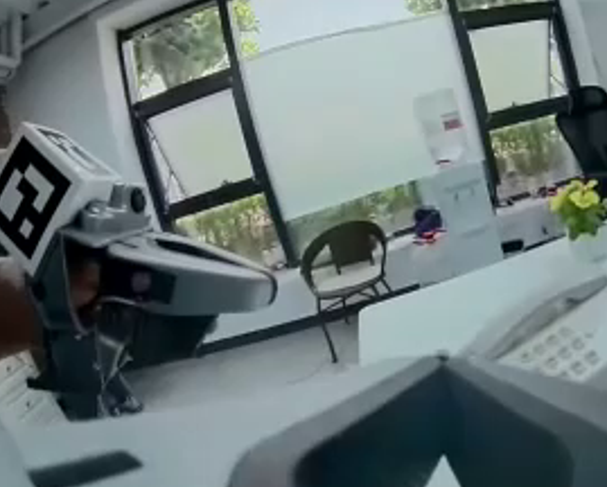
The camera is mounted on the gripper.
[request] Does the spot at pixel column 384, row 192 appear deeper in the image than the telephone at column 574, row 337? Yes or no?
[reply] Yes
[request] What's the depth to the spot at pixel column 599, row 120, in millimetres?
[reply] ~1432 mm
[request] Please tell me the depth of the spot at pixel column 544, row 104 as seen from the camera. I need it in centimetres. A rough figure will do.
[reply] ~212 cm
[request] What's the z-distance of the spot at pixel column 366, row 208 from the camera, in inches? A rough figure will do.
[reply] ~104 in
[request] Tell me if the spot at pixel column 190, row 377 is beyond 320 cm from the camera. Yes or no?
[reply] No
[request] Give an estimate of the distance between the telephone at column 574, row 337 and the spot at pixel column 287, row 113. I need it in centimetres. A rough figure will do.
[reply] ~253 cm
